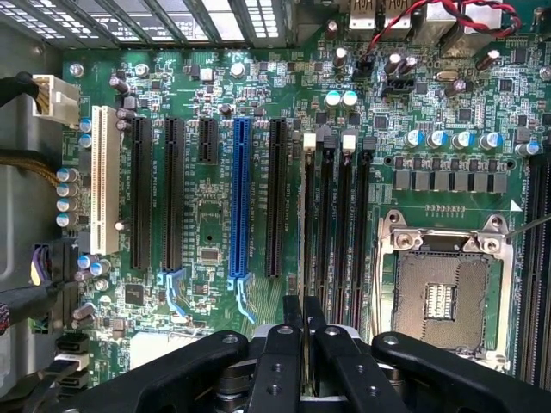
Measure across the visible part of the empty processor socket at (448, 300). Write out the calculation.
Real size ≈ 4.9 cm
Opposite edges: (396, 297), (484, 303)
Size in the image = √((484 − 396)² + (303 − 297)²) = 88 px
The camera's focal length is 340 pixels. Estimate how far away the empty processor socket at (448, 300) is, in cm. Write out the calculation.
Depth = focal length × real size / size in the image = 340 × 4.9 / 88 = 18.9 cm
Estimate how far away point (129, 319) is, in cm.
21.2
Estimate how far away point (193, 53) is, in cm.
20.0
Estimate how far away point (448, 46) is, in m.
0.179
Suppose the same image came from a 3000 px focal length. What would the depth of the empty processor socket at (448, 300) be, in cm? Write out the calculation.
Depth = focal length × real size / size in the image = 3000 × 4.9 / 88 = 167.0 cm
